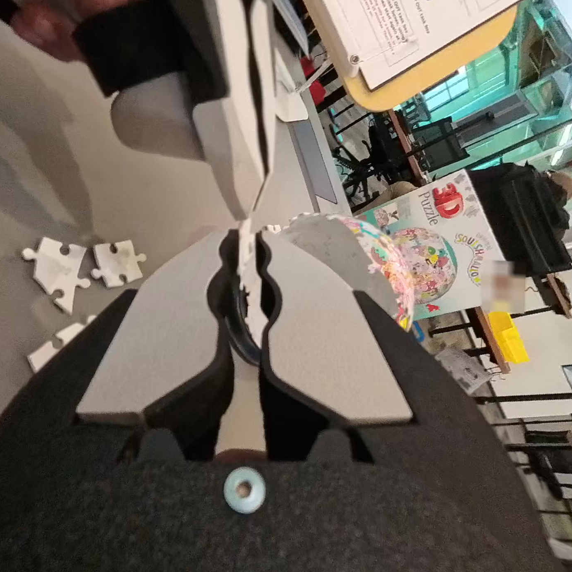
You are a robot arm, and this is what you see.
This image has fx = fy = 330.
distance from camera to the spot at pixel [124, 130]? Roughly is fine. Spell it out.

Thirteen centimetres.

What's the straight distance from the spot at pixel [271, 414] over to the spot at pixel [546, 386]? Roughly is fine. Spell it out.

Six hundred eighty-one centimetres.

Let me check the distance from the spot at pixel [8, 283] to the spot at pixel [456, 220]. Roughly is fine. Spell it out.

Fifty-three centimetres.

What's the depth of the spot at pixel [546, 386] in this frame? Roughly is fine. Spell it out.

Five hundred fifty-six centimetres.

Is the camera closer to the spot at pixel [557, 417] than to the spot at pixel [80, 8]? (Y/N)

N.

